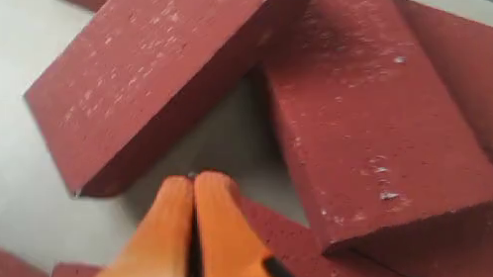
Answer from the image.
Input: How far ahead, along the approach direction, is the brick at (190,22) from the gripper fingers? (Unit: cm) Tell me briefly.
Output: The axial distance from the jaws to the brick at (190,22) is 24.8 cm.
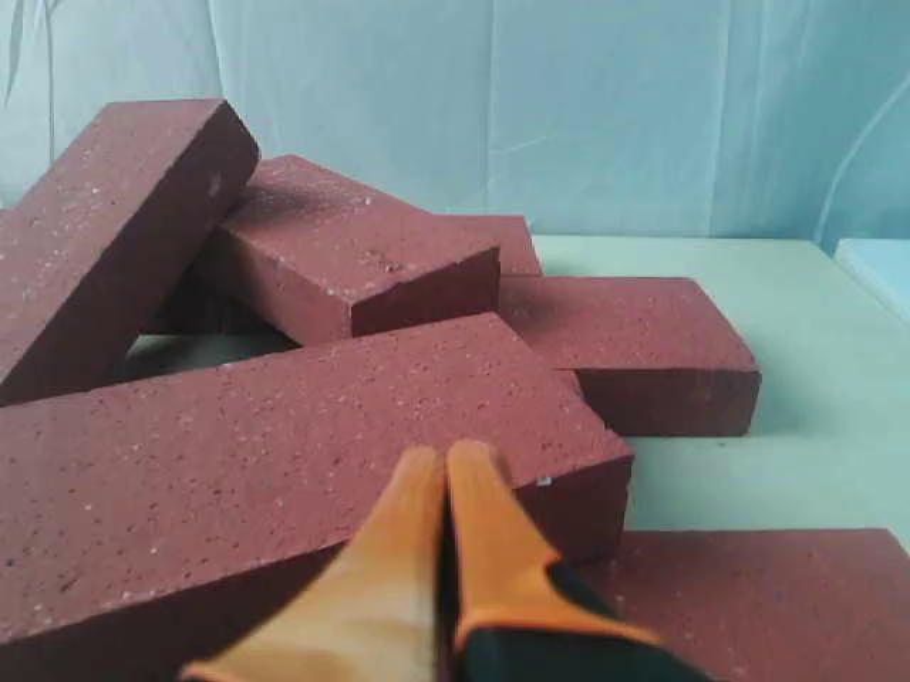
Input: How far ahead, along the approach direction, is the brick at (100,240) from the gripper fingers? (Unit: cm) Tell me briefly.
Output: The axial distance from the jaws to the brick at (100,240) is 28.2 cm.
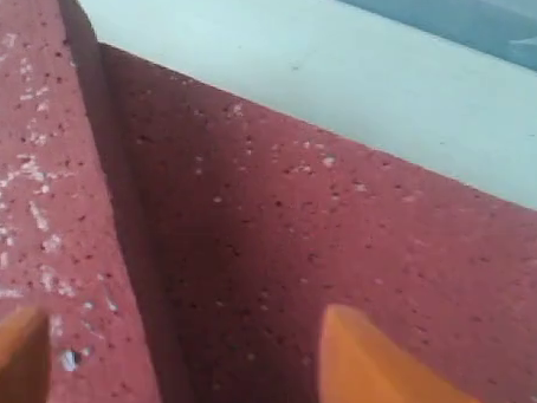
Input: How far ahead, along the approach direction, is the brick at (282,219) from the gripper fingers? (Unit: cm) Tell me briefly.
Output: The axial distance from the jaws to the brick at (282,219) is 9.1 cm.
